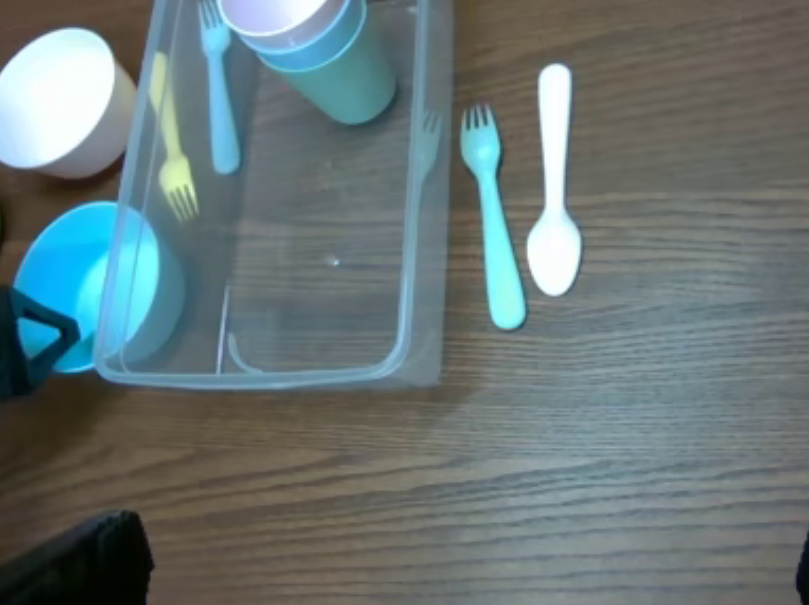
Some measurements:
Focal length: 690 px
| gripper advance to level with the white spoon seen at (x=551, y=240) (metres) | 0.331 |
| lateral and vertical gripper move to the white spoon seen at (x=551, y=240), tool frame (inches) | right: 2.0, down: 2.8 |
